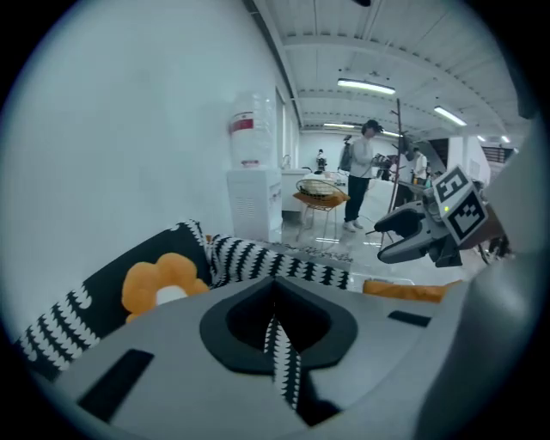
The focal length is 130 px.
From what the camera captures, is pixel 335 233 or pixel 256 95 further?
pixel 335 233

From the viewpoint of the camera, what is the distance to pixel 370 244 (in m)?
1.47

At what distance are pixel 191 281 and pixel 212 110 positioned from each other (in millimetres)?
845

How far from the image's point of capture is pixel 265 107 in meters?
0.68

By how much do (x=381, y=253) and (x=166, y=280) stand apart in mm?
531

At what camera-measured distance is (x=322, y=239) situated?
64.48 inches

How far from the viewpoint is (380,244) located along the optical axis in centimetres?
144.9

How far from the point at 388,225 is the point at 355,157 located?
172.9 centimetres

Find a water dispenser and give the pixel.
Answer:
(252, 202)

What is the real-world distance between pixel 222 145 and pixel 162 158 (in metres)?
0.41

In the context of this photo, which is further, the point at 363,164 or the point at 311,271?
the point at 363,164

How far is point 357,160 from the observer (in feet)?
4.93

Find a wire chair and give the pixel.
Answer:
[320,191]

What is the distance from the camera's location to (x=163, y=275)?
0.29 m

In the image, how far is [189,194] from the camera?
536mm

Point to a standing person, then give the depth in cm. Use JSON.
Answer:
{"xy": [360, 186], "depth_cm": 161.3}

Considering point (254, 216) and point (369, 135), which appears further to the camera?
point (369, 135)

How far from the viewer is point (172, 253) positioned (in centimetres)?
38.3

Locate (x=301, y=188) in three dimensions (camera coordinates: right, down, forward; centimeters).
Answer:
(27.9, -29.4, 141.6)

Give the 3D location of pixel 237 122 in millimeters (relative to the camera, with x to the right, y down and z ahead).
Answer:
(-231, -559, 675)

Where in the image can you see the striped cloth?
[279, 362]
